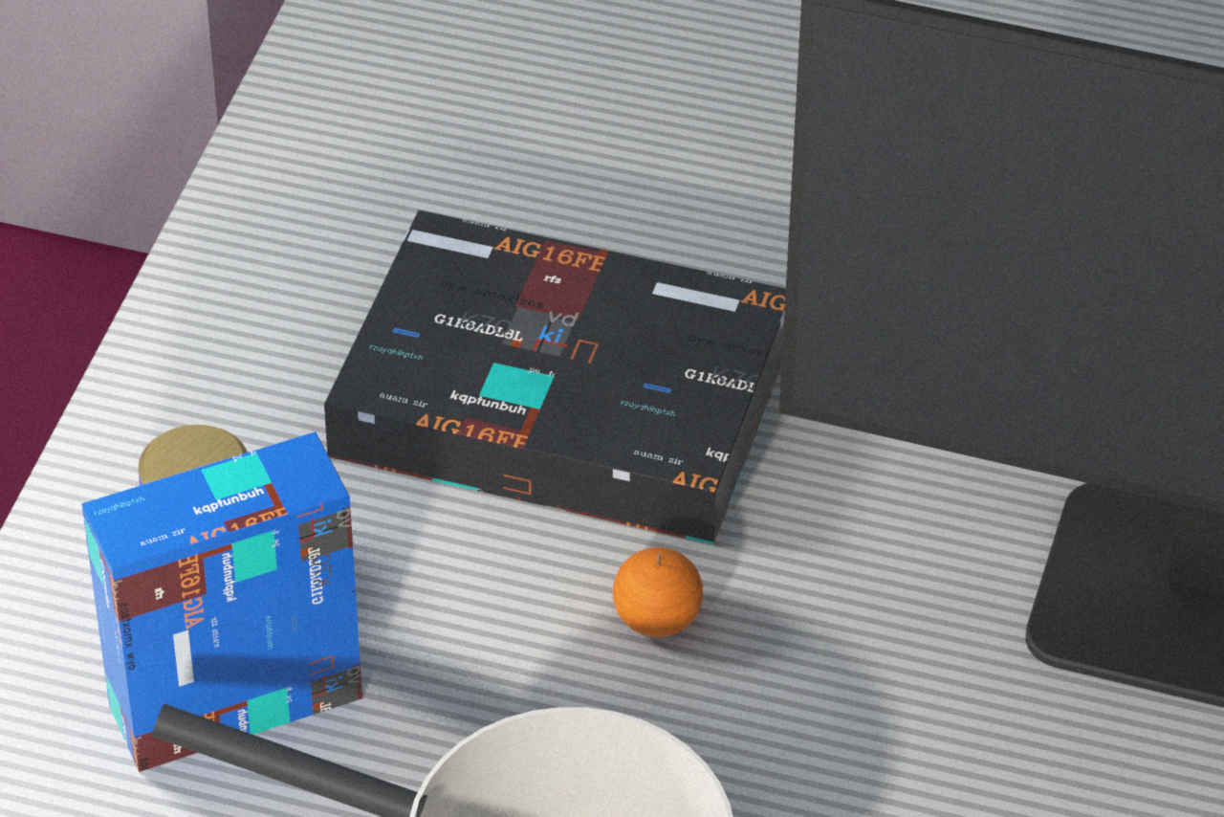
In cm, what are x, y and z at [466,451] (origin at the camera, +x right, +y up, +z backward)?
(-10.1, -2.9, -270.1)

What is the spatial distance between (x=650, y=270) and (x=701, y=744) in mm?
394

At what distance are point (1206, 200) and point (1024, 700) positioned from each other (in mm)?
393

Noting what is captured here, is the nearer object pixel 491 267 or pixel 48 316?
pixel 491 267

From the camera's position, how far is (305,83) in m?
3.021

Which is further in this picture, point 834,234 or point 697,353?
point 697,353

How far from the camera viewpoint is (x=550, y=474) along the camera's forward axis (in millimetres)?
2693

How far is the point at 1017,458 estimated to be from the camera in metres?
2.607

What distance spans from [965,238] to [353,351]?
0.489m

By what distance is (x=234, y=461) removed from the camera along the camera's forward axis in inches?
97.33

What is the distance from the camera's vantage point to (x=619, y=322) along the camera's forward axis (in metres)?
2.766

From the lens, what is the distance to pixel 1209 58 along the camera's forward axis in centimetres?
304.8

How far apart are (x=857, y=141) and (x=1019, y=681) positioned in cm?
40.5

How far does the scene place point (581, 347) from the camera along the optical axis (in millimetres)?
2748

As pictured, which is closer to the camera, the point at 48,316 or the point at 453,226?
the point at 453,226

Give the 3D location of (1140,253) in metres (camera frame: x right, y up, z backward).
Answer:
(0.330, 0.097, -2.443)

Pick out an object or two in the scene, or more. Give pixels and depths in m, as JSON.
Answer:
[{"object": "box", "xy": [227, 594], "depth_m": 2.470}]

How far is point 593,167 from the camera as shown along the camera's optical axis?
2.957 metres
